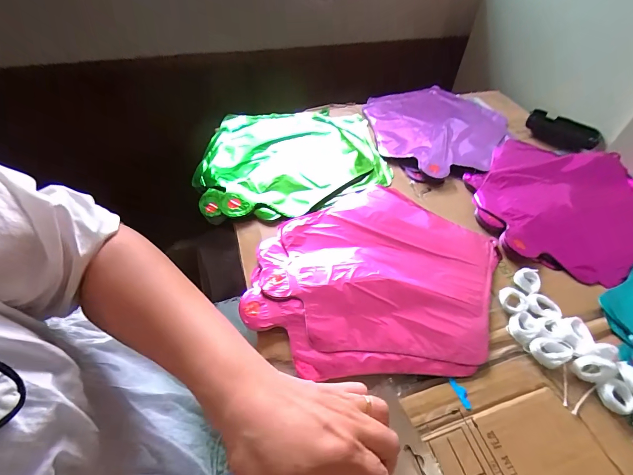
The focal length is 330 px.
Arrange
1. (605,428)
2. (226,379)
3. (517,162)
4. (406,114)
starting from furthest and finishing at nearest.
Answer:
1. (406,114)
2. (517,162)
3. (605,428)
4. (226,379)

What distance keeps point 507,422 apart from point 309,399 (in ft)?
0.577

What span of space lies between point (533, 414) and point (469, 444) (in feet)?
0.210

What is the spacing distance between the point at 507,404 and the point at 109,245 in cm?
36.2

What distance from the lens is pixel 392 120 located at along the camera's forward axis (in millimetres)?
583

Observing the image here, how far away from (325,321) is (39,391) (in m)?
0.212

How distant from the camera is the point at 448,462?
0.838 feet

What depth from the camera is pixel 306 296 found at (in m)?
0.331

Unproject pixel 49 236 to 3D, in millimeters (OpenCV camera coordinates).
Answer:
(-189, -1, 233)

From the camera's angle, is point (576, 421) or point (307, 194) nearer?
point (576, 421)

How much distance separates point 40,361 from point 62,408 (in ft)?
0.110

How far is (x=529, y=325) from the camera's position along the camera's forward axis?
31.9 centimetres

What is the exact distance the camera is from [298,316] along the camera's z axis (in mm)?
319

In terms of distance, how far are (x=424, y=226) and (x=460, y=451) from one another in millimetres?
234

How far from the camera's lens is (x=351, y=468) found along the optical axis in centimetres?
19.7

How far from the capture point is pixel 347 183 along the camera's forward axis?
0.458 meters

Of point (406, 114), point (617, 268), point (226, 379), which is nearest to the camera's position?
point (226, 379)

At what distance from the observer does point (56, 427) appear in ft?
0.676

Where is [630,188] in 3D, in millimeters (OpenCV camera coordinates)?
(464, -72, 486)

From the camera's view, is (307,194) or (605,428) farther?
(307,194)

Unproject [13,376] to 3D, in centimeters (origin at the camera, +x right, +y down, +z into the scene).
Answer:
(-17.2, 7.9, 18.6)

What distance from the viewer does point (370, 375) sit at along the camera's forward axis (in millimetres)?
293

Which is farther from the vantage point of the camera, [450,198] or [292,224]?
[450,198]
